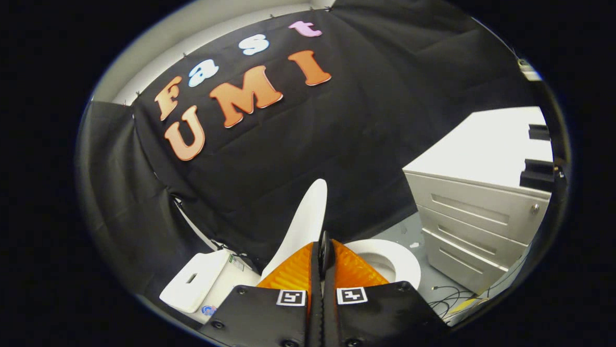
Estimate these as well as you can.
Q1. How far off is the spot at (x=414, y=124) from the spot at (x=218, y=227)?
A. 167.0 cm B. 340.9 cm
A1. A.

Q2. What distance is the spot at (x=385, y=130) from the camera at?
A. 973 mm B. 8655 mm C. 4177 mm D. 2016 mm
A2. A.

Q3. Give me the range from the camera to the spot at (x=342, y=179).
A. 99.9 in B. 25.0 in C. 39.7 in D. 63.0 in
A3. C.

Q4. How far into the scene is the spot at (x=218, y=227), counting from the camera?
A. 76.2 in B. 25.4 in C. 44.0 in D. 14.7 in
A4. C.

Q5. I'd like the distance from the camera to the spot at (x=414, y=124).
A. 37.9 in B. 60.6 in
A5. A.

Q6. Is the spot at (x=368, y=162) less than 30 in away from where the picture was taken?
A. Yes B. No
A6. B.

